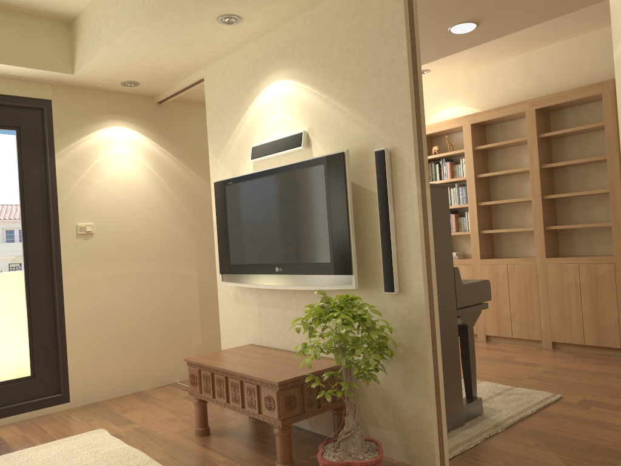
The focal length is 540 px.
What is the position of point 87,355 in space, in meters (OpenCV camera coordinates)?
(-1.82, 1.00, 4.39)

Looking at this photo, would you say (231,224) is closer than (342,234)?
No

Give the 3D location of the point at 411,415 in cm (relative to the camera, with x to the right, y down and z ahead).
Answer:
(53, 95, 280)

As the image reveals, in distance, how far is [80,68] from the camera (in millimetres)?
4019

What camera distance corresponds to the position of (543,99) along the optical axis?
5.17 m

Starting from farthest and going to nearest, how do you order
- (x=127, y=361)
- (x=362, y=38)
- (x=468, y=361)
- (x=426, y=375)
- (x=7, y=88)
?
(x=127, y=361) → (x=7, y=88) → (x=468, y=361) → (x=362, y=38) → (x=426, y=375)

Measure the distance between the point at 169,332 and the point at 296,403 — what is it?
2356mm

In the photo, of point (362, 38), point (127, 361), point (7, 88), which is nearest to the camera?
point (362, 38)

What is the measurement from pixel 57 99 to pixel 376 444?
3578 mm

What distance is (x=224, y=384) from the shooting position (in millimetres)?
3167

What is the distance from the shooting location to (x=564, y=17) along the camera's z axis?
4.71 m

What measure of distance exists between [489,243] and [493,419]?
286 cm

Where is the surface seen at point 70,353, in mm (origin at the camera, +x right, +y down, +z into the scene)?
(-1917, 962, 4299)

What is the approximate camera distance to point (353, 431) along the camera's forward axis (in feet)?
8.76

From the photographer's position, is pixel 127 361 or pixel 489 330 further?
pixel 489 330

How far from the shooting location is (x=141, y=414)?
13.1 feet

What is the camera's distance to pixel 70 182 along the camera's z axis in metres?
4.37

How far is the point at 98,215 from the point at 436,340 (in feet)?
10.1

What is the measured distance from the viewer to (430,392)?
8.86 ft

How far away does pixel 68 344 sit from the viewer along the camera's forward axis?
429 cm

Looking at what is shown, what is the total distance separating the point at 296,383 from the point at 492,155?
13.3ft

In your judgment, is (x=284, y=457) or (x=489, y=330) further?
(x=489, y=330)

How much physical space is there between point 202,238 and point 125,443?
217 cm
